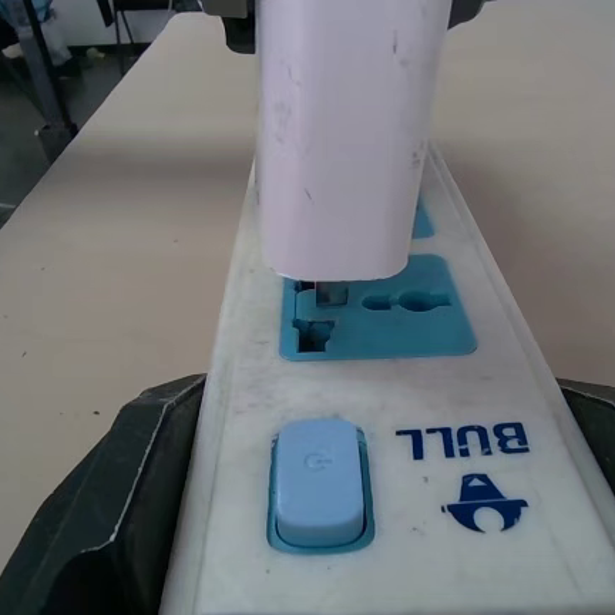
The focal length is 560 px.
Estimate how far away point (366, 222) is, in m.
0.07
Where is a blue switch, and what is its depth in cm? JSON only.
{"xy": [318, 511], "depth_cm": 6.7}
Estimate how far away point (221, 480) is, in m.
0.07
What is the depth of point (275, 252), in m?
0.08
